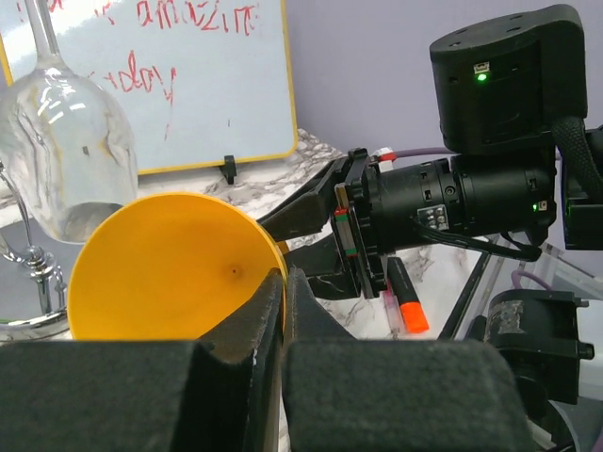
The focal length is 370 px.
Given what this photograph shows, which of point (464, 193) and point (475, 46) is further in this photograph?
point (464, 193)

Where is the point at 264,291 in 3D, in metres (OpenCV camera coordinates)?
(-0.013, 0.019, 0.117)

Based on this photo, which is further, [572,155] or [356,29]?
[356,29]

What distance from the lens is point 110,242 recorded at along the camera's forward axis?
14.9 cm

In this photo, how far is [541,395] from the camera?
28.2cm

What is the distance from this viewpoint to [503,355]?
0.962 feet

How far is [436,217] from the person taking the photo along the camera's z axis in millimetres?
228

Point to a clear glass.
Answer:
[61, 151]

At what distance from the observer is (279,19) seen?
0.525 m

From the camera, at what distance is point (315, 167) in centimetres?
60.6

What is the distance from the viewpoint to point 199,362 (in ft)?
0.131

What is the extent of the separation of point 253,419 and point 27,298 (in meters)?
0.381

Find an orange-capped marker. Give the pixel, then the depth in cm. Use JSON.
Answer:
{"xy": [407, 301], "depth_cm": 44.2}

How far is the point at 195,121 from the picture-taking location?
1.649 ft

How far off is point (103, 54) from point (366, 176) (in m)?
0.392

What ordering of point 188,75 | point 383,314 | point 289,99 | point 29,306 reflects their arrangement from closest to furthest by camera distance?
point 29,306 < point 383,314 < point 188,75 < point 289,99

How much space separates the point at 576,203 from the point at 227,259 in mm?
179

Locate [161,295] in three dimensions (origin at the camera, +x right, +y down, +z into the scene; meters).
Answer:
(-0.066, 0.030, 0.170)

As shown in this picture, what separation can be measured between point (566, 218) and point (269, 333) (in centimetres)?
18.5
